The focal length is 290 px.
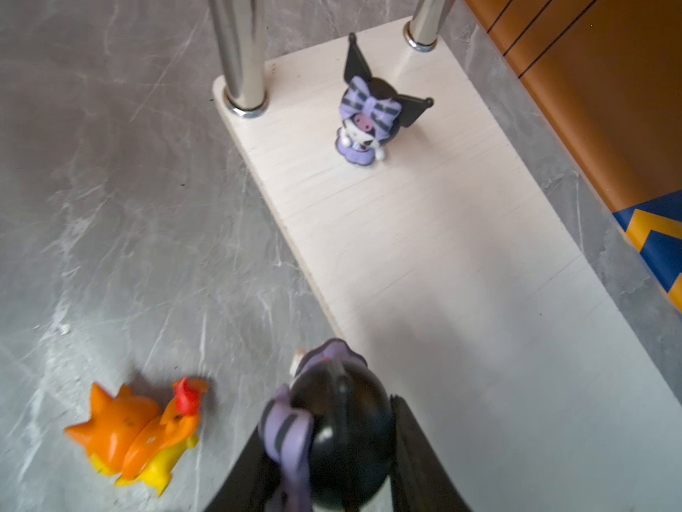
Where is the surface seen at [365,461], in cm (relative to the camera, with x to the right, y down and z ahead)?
(0.6, 4.6, 7.1)

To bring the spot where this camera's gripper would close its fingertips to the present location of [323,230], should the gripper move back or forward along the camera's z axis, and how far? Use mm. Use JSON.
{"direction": "forward", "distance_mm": 91}

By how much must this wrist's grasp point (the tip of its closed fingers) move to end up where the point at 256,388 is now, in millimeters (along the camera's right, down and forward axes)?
(-62, 45, 122)

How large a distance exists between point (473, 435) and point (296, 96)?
0.240 meters

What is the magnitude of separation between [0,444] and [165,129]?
23.1 centimetres

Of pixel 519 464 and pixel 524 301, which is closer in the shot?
pixel 519 464

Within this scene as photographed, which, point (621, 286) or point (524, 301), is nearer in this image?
point (524, 301)

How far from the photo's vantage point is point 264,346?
22.5 centimetres

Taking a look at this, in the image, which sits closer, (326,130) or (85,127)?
(326,130)

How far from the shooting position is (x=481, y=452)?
7.07 inches

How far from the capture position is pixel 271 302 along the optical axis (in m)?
0.233

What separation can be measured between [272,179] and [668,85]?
1.279 feet

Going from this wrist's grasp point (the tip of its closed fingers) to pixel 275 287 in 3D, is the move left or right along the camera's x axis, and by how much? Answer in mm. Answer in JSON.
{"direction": "left", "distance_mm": 52}

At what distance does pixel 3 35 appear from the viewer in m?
0.229

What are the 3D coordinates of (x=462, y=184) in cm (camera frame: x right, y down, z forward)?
(9.2, -5.1, 21.8)

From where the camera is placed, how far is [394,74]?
0.227 metres

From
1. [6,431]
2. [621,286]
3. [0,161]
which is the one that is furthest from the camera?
[621,286]

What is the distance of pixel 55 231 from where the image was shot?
0.687 ft

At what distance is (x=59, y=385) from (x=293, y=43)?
1.098 feet

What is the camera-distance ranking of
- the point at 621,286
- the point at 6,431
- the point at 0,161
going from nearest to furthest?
1. the point at 6,431
2. the point at 0,161
3. the point at 621,286

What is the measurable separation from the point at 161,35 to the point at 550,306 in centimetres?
39.6

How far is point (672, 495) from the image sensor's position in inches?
7.98

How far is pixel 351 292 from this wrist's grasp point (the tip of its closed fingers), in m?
0.091

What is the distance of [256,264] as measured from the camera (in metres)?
0.237

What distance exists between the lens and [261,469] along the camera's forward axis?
0.066 m

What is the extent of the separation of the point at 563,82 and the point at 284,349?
1.404ft

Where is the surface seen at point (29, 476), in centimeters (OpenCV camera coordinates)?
(-19.5, 12.9, 18.0)
